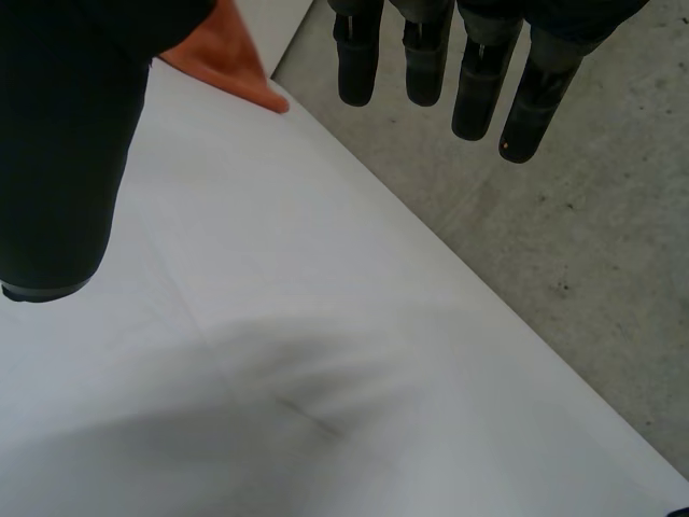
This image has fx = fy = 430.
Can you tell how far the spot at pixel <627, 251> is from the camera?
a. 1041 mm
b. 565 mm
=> b
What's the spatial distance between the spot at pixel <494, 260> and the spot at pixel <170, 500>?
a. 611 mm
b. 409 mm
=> a
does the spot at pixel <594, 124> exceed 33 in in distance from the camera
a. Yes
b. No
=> b
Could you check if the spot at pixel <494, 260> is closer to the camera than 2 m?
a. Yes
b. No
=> a
